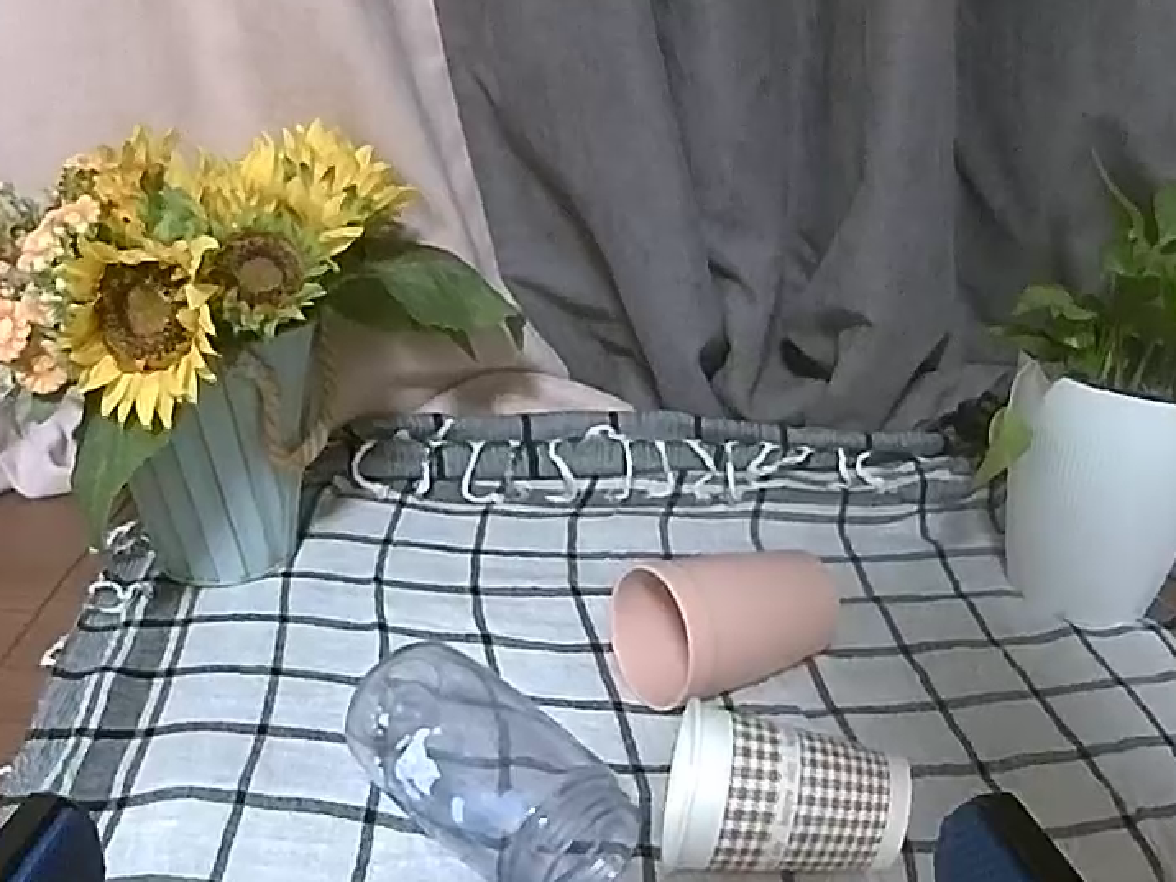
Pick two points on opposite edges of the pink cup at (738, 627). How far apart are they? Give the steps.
Actual size ≈ 12.1 cm
Edge pixels: (611, 640), (836, 618)
Size in pixels = √((836 − 611)² + (640 − 618)²) = 226 px
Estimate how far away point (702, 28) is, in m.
0.572
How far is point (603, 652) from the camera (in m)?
0.551
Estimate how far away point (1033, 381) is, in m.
0.532
